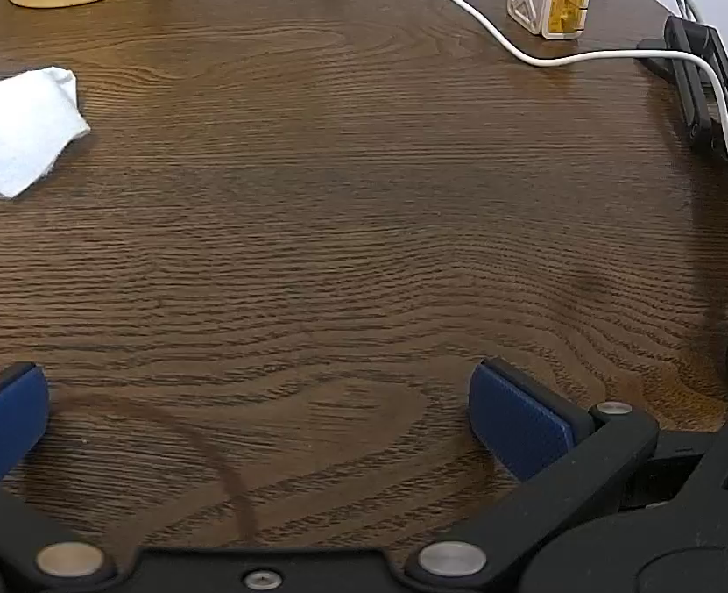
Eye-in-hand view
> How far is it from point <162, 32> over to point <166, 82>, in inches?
Approx. 2.3 inches
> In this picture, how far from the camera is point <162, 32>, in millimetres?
Approx. 305 millimetres
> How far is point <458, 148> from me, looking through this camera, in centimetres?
Approx. 24.5 centimetres
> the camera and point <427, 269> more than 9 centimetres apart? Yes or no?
Yes
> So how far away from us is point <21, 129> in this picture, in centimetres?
Approx. 20.4 centimetres
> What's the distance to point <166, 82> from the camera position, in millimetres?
Approx. 266 millimetres
